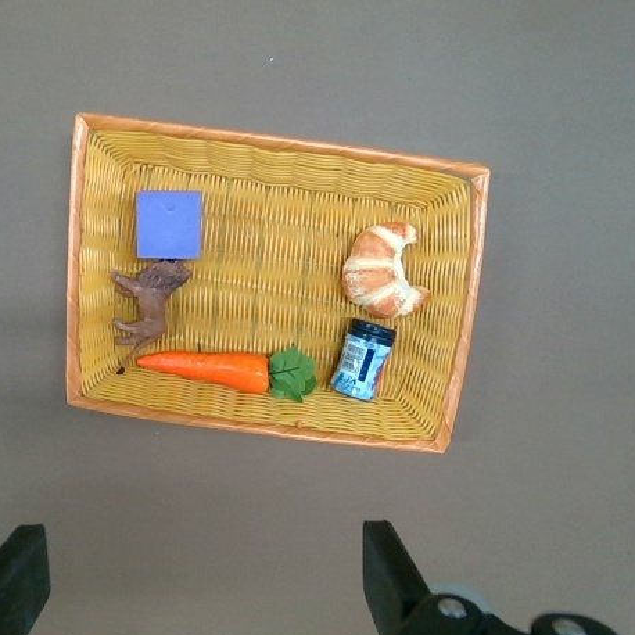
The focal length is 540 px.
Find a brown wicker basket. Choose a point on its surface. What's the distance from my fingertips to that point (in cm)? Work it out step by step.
Where the fingertips would meet: pixel (208, 530), depth ≈ 16.4 cm
Brown wicker basket: pixel (287, 201), depth ≈ 56.4 cm
Forward = object depth - fingertip depth = 56.4 - 16.4 = 40.0 cm
Right of the fingertips ≈ 5.7 cm
Down from the fingertips ≈ -20.0 cm
Total distance = sqrt(forward^2 + right^2 + down^2) = sqrt(40.0^2 + 5.7^2 + (-20.0)^2) = 45.1 cm
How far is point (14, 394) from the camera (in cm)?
60.1
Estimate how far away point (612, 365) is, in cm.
59.3
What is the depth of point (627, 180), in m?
0.56
